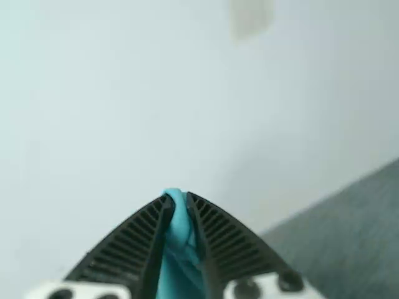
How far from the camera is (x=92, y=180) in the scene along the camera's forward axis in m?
0.45

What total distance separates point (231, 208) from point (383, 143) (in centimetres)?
31.2

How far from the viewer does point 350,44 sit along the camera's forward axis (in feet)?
1.50

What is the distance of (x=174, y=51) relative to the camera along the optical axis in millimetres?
430

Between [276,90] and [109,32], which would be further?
[276,90]

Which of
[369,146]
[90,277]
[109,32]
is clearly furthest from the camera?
[369,146]

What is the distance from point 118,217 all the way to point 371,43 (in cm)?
51.6

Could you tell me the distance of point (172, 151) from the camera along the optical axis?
46.9 cm

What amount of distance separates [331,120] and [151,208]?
472 mm

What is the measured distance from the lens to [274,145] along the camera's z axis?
50.2cm

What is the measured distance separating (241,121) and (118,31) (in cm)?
23.6

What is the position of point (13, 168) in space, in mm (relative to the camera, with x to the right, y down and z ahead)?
(-281, 29, 431)

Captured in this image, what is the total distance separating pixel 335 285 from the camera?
42.0cm

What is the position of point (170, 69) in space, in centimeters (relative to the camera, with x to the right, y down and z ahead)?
(-4.4, -12.5, 43.5)

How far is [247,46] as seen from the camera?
1.454 ft

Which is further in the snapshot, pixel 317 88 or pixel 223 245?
pixel 317 88

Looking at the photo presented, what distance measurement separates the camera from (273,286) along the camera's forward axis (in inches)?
2.86
